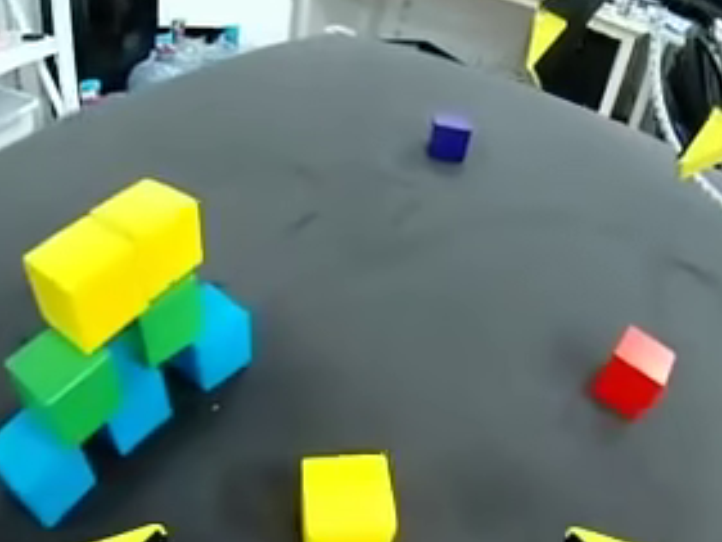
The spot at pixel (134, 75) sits 1.684 meters from the camera.
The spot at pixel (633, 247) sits 0.383 meters from the camera.
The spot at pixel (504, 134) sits 0.512 meters from the camera.
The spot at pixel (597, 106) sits 2.171 meters from the camera.
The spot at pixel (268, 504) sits 0.195 meters from the camera.
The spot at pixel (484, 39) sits 3.001 meters from the camera.
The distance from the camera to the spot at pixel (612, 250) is 0.374 meters.
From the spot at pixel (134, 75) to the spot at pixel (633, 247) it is 1.767 meters.
